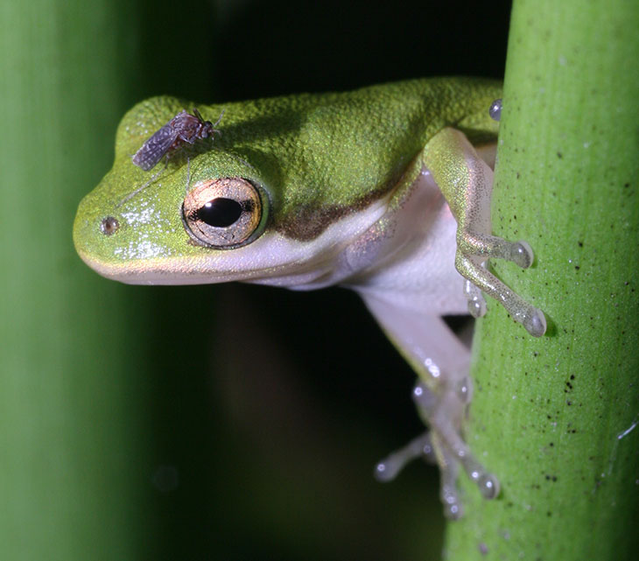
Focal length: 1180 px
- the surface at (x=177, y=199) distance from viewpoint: 2.3 inches.
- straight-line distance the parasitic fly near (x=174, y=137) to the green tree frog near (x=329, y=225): 0.4 inches.
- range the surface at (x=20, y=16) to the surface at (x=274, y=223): 0.6 inches.
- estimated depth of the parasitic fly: 2.3 inches.
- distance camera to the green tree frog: 2.4 inches.
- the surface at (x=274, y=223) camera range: 2.3 inches.
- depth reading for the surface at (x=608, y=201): 1.8 inches.
